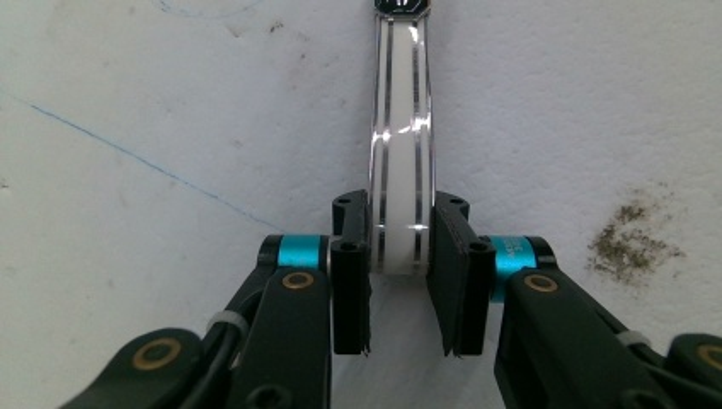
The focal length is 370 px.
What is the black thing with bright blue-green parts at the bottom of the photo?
It is a robot gripper with two jaws.

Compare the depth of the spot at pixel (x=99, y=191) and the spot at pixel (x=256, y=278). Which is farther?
spot at pixel (x=99, y=191)

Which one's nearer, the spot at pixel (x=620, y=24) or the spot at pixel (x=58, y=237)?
spot at pixel (x=620, y=24)

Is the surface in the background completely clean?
No, it has dark specks on it.

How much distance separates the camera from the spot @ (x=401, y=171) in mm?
88

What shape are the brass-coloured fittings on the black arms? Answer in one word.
Round

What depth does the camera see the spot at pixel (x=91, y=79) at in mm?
136

